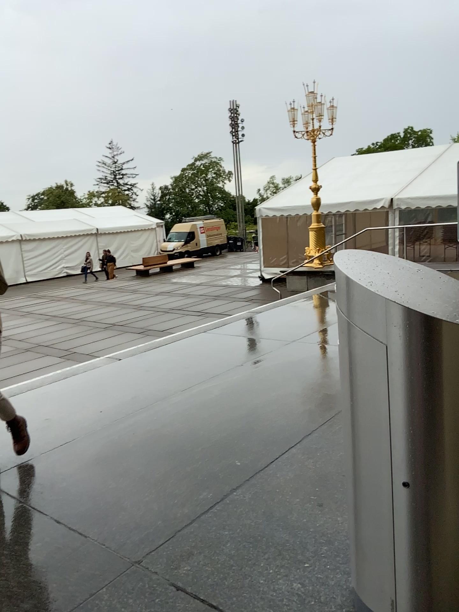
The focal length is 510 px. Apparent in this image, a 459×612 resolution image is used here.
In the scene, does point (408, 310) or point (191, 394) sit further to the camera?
point (191, 394)

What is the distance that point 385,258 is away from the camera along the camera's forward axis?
70.9 inches

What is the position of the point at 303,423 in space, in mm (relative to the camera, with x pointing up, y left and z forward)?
(-808, -497, 3455)

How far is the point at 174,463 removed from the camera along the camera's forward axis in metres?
3.04

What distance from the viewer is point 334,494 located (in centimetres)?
256

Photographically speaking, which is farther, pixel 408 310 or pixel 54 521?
pixel 54 521

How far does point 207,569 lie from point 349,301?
4.32 feet

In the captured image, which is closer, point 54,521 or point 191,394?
point 54,521

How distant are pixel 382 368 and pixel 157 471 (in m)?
1.88

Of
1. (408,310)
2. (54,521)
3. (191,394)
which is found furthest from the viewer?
(191,394)

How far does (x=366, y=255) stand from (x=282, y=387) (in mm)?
2501

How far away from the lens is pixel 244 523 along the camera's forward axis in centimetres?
239

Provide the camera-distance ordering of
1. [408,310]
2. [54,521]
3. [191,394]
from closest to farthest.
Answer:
[408,310], [54,521], [191,394]

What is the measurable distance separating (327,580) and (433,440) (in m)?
0.89

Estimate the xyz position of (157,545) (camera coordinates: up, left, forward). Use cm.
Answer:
(-108, 33, 229)

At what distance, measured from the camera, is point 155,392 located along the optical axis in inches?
164

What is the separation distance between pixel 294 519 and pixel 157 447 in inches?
46.0

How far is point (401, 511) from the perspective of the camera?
1543 millimetres

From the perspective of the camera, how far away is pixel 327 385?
4.12 metres

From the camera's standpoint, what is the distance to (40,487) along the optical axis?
2.88 meters

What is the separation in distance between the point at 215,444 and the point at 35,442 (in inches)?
47.7

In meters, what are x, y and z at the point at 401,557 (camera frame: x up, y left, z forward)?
(-0.78, -0.53, 1.57)

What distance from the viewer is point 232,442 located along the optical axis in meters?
3.26
